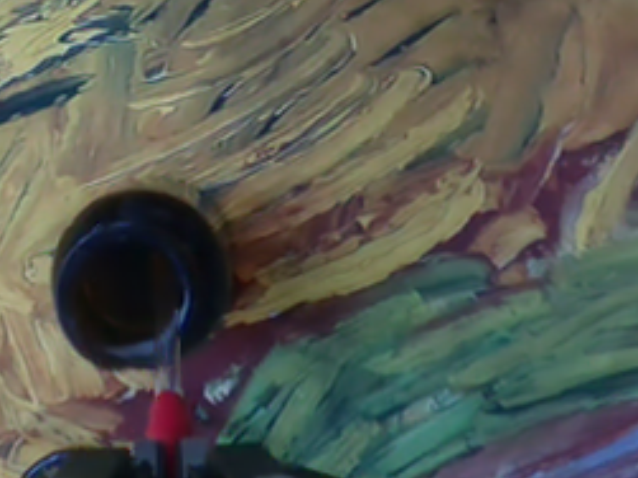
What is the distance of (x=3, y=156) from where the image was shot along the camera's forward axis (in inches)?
16.16

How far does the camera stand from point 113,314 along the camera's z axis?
0.32 m

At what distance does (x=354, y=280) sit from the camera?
0.42 meters

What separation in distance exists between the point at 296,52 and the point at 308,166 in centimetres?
4.2

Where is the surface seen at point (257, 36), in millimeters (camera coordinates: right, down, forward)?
(-22, -73, 412)

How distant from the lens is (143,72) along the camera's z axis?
0.41 meters

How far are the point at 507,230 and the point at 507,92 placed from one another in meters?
0.05

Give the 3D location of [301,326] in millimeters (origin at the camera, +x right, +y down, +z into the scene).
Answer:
(-7, 32, 423)

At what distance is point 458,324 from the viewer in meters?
0.43

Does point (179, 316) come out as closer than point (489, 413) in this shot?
Yes

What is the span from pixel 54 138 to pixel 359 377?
0.14 meters

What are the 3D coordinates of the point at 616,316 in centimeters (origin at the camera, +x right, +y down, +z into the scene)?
(10.5, 2.7, 42.9)

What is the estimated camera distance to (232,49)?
0.41m

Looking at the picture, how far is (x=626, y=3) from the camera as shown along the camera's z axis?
41.9 centimetres

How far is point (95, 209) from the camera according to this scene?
1.100ft

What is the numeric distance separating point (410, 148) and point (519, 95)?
0.141 ft

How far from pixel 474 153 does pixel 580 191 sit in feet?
0.13

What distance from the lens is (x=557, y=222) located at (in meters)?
0.42

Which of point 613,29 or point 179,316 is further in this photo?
point 613,29
